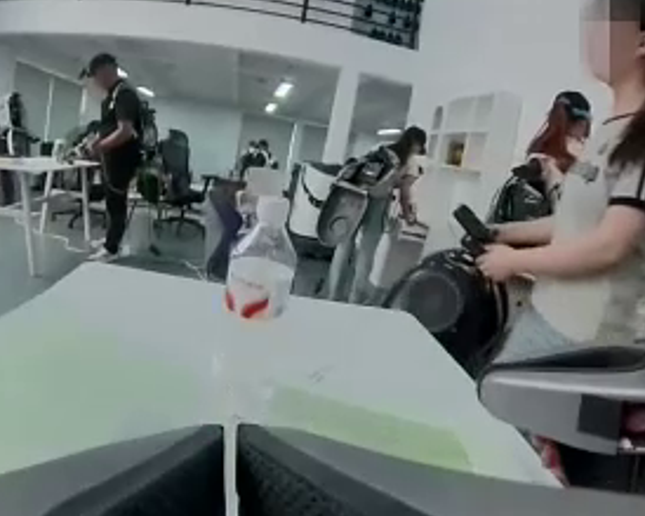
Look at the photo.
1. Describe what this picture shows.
A wrist or gripper camera looks across a pale table in a bright indoor workspace, with several people standing around and office furniture behind them.
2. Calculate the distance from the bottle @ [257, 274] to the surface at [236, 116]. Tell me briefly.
The distance from the bottle @ [257, 274] to the surface at [236, 116] is 24 ft.
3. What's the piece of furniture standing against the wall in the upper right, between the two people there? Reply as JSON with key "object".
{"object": "white shelf unit"}
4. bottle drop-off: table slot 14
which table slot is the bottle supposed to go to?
The bottle should go to table slot 14.
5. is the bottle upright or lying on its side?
The bottle is standing upright.
